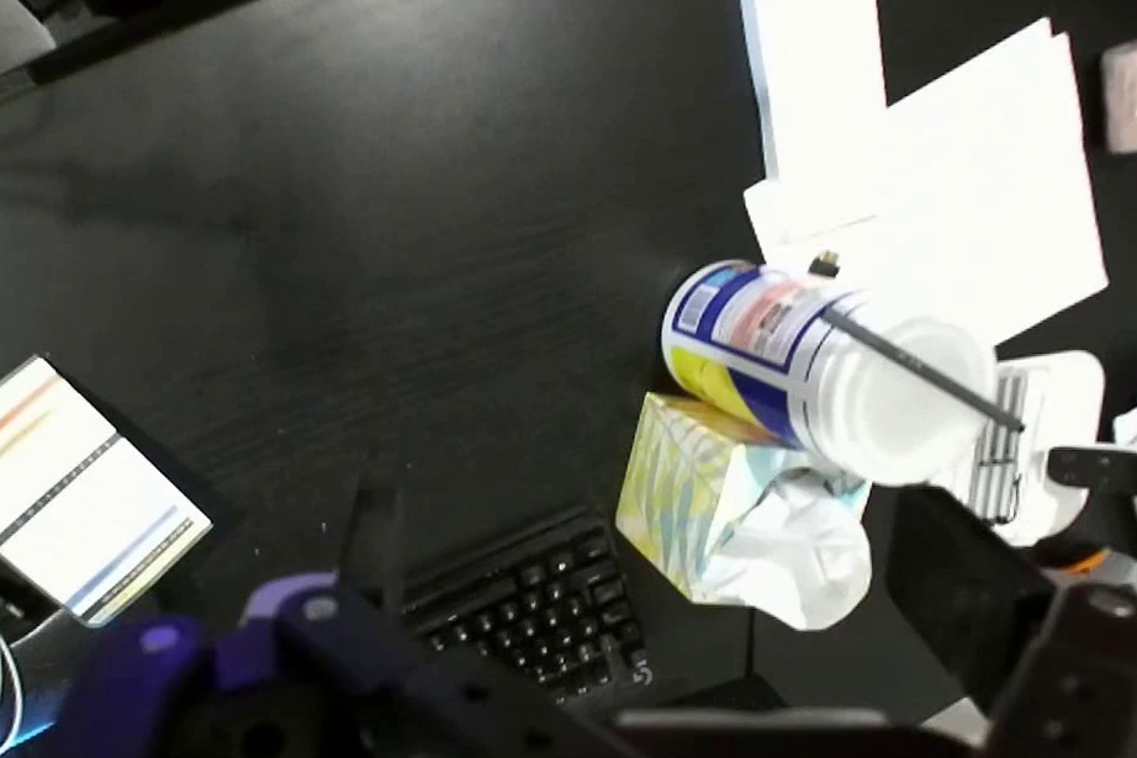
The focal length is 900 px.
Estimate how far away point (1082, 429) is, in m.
0.806
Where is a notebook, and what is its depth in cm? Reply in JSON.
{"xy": [57, 487], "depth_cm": 56.3}
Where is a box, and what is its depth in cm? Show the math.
Location: (675, 492)
Edge pixels: (727, 606), (769, 443)
Apparent span = sqrt((769 - 727)^2 + (606 - 443)^2) = 168 px
True span: about 11.0 cm
Depth = focal length * true span / apparent span = 900 * 11.0 / 168 = 58.9 cm
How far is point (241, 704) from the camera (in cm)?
11.0
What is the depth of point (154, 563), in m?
0.574
